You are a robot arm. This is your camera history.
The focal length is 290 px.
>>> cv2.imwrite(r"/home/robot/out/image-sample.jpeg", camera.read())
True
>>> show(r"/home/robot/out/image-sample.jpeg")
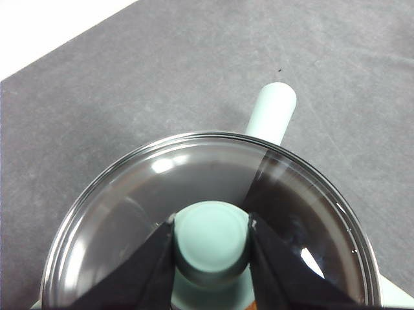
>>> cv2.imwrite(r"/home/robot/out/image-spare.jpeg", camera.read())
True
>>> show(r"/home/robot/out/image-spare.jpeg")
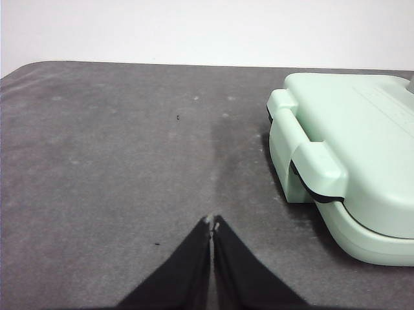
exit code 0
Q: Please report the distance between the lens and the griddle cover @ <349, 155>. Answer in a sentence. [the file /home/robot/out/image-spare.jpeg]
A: The distance from the camera to the griddle cover @ <349, 155> is 22.4 cm.
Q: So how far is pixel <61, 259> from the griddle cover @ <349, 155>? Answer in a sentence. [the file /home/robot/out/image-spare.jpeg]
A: From pixel <61, 259> to the griddle cover @ <349, 155> it is 24.0 cm.
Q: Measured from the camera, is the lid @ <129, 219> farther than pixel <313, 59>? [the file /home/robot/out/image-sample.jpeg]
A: nope
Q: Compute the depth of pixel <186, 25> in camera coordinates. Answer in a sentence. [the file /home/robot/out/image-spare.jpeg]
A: The photo places pixel <186, 25> at a depth of 63.9 cm.
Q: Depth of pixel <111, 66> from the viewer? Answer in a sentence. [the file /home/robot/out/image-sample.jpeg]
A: Seen from the camera, pixel <111, 66> lies at a depth of 42.9 cm.
